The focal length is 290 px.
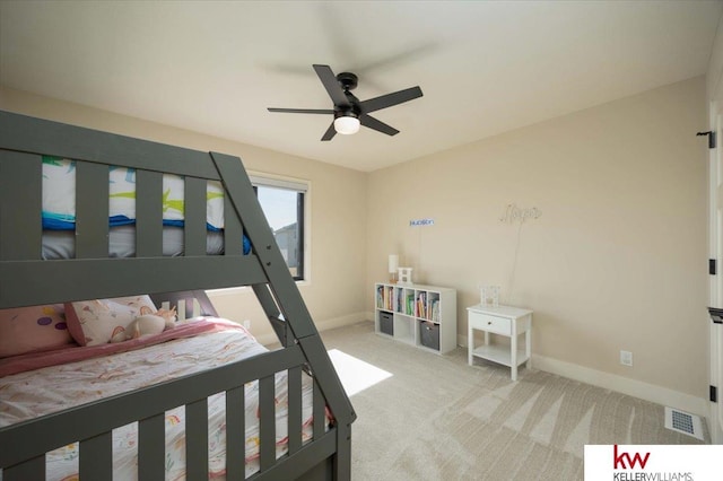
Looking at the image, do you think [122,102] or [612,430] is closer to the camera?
[612,430]

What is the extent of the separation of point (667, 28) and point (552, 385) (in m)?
2.51

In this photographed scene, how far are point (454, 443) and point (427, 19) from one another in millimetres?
2406

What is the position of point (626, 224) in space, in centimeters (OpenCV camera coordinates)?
(212, -13, 232)

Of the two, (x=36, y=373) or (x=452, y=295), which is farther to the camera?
(x=452, y=295)

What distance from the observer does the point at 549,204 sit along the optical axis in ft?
8.88

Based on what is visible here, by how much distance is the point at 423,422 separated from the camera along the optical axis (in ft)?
6.37

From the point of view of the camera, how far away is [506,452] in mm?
1670

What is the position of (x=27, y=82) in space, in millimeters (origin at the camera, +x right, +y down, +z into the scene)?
(-2409, -1137, 2092)

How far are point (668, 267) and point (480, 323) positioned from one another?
4.66 feet

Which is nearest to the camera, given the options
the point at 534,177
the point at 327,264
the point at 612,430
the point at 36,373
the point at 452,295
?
the point at 36,373

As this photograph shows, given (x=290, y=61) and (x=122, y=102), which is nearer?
(x=290, y=61)

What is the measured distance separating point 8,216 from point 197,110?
7.56ft

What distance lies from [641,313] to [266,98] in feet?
11.1

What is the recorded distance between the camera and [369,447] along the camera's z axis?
1.72 m

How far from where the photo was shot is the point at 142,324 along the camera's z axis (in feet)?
6.64

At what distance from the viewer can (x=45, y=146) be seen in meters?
0.65

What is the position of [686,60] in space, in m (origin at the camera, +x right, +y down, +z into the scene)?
(2.08, -1.15, 1.85)

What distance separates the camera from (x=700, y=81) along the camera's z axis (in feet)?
6.61

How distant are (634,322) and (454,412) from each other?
160 centimetres

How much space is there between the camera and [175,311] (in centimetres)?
259

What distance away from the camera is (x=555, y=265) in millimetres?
2674

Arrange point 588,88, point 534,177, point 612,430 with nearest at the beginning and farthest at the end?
point 612,430 → point 588,88 → point 534,177
